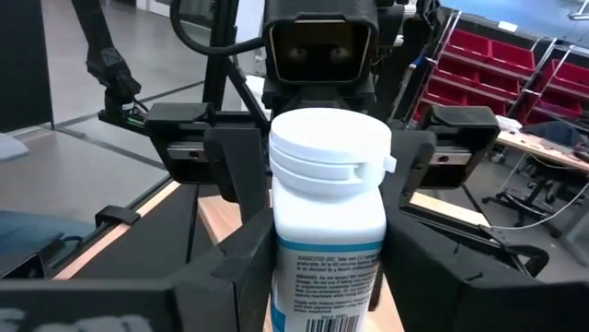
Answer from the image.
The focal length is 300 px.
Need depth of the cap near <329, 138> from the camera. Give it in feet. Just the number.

0.3

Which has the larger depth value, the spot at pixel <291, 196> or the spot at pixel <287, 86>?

spot at pixel <287, 86>

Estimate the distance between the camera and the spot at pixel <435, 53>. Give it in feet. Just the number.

12.2

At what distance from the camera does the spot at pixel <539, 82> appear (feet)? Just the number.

11.8

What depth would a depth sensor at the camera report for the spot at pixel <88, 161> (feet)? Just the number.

6.3

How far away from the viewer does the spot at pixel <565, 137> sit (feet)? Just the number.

8.6

